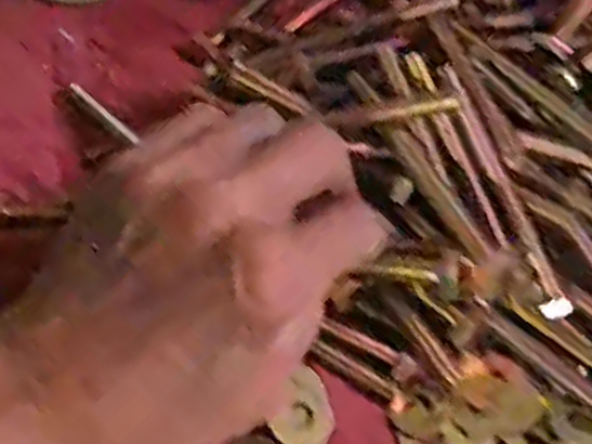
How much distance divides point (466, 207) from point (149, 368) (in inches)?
6.10

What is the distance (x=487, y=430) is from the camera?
0.326 metres

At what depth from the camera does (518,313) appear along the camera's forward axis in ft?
1.093

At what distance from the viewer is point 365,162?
337 millimetres

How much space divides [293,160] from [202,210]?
4.2 centimetres

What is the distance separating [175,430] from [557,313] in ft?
0.549

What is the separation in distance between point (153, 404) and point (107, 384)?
0.014m

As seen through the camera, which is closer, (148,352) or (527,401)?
(148,352)

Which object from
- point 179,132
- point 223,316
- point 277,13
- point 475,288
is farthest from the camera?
point 277,13

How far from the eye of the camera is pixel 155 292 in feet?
0.752

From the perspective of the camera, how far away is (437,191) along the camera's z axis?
326 mm

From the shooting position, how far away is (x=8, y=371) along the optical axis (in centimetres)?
22.8

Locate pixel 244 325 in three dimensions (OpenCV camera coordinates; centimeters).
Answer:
(-1.4, 2.8, 22.4)

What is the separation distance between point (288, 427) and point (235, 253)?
10.9 centimetres

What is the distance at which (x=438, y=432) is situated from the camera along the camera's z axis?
0.322m

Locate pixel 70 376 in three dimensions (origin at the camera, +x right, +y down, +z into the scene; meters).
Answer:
(-0.063, 0.043, 0.227)

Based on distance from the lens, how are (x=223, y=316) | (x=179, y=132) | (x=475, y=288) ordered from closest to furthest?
(x=223, y=316)
(x=179, y=132)
(x=475, y=288)

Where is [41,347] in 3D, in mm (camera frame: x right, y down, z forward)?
(-72, 36, 230)

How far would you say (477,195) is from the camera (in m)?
0.329

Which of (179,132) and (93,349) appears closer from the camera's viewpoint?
(93,349)

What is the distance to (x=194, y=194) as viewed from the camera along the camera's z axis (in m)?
0.236

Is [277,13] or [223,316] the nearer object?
[223,316]

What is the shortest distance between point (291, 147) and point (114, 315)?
0.079 m
